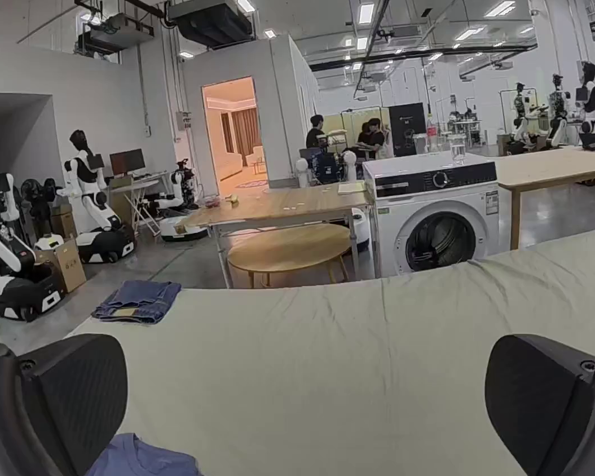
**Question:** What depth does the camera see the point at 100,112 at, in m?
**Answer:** Looks like 4.584 m.

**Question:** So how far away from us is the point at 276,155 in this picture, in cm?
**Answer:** Looks like 622.7 cm.

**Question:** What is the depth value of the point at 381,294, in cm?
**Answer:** Its depth is about 96.5 cm.

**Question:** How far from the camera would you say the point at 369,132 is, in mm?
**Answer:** 5719 mm from the camera.

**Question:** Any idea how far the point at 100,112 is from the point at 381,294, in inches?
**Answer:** About 221.4 in apart.

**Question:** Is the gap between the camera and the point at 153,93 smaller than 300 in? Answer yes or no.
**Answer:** Yes.

